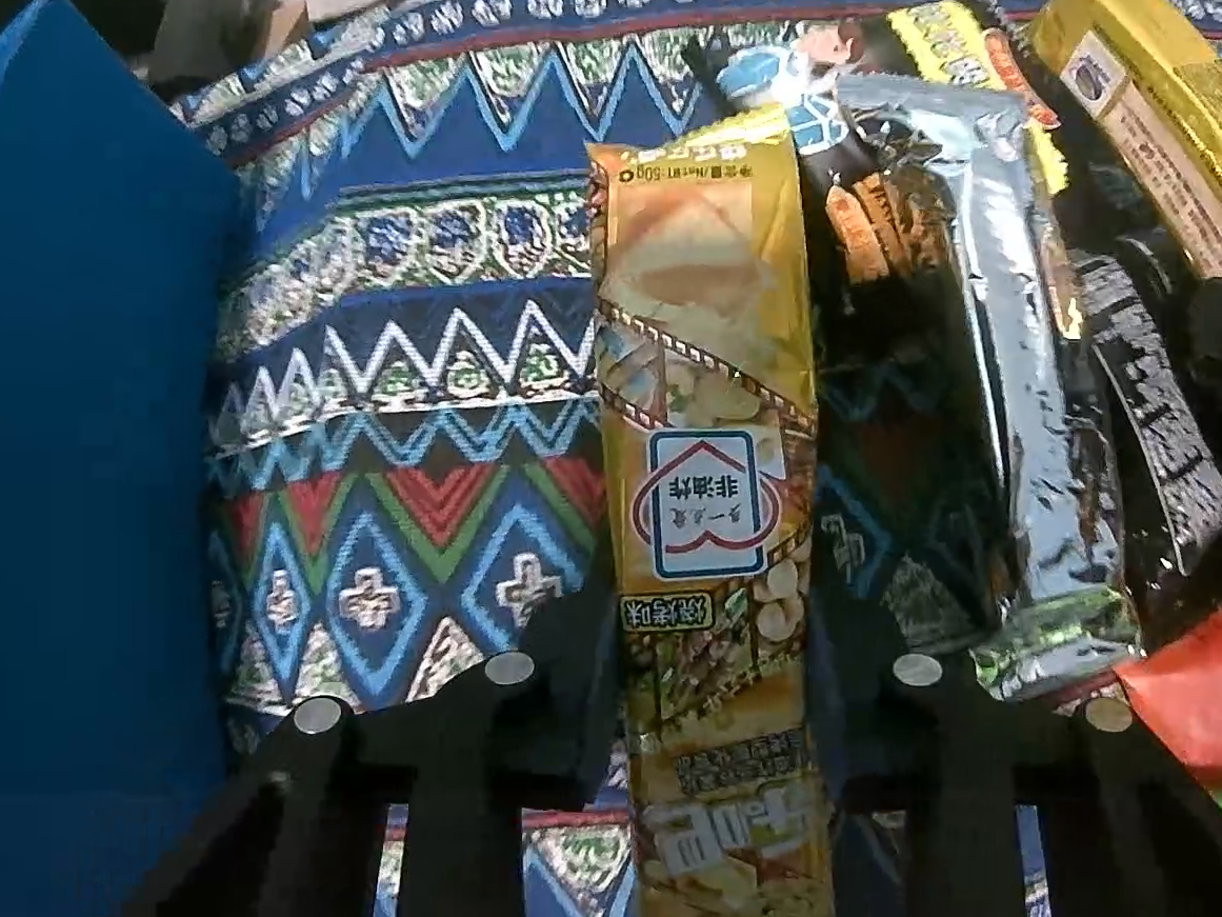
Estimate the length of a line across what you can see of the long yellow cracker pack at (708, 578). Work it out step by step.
Actual span ≈ 3.1 cm
Edge pixels: (614, 583), (810, 573)
Apparent span = sqrt((810 - 614)^2 + (583 - 573)^2) = 196 px
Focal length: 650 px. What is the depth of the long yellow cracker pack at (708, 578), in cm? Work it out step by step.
Depth = focal length * actual span / apparent span = 650 * 3.1 / 196 = 10.3 cm
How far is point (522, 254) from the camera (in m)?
0.15
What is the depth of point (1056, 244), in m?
0.12
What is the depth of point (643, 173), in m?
0.10
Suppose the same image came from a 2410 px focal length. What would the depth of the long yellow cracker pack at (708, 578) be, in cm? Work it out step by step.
Depth = focal length * actual span / apparent span = 2410 * 3.1 / 196 = 38.1 cm
